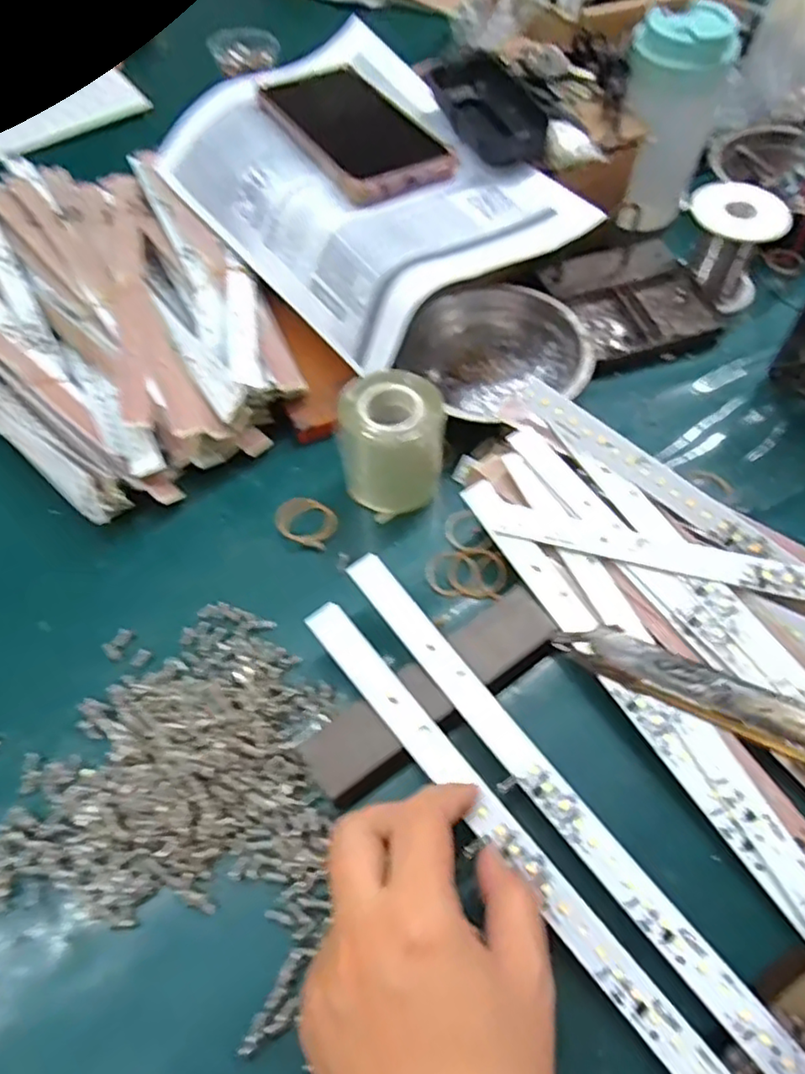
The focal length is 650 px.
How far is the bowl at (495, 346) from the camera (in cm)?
44.9
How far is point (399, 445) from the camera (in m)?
0.360
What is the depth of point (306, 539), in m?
0.397
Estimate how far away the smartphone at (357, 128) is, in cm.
45.7
